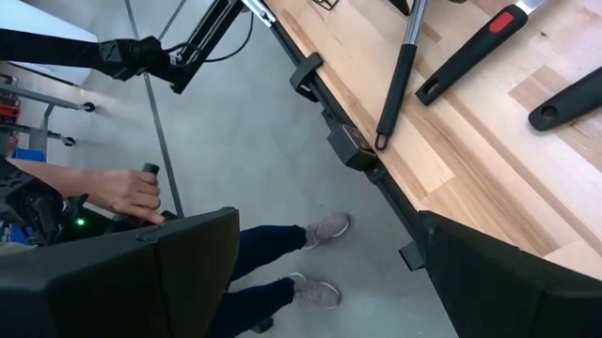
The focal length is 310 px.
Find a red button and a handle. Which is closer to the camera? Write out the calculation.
Red button: at (504, 19), depth: about 29.0 cm
Handle: at (578, 99), depth: about 25.5 cm
Compare the depths: 25.5 < 29.0
Answer: handle
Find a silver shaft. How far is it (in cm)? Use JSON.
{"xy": [410, 27], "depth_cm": 35.8}
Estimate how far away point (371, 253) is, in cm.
123.2
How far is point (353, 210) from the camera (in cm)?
131.8
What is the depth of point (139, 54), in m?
0.608
